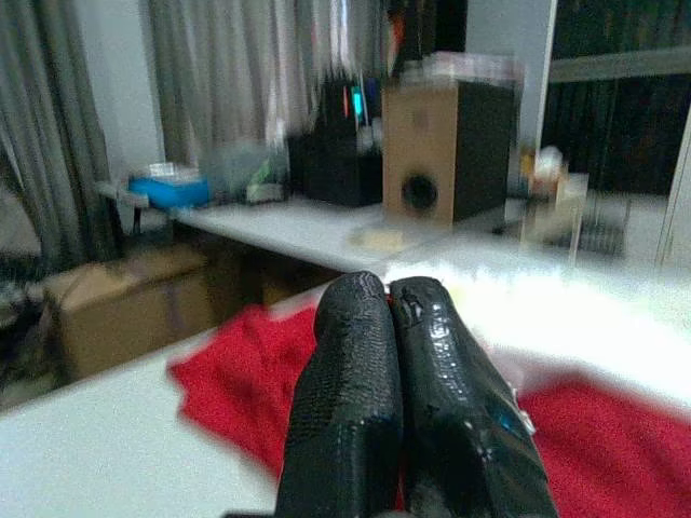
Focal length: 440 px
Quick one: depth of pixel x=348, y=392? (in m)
Around 0.060 m.
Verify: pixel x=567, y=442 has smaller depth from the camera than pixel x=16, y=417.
Yes.
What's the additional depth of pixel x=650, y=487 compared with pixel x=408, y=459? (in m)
Around 0.207 m.
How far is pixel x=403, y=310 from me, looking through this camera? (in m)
Around 0.082 m.
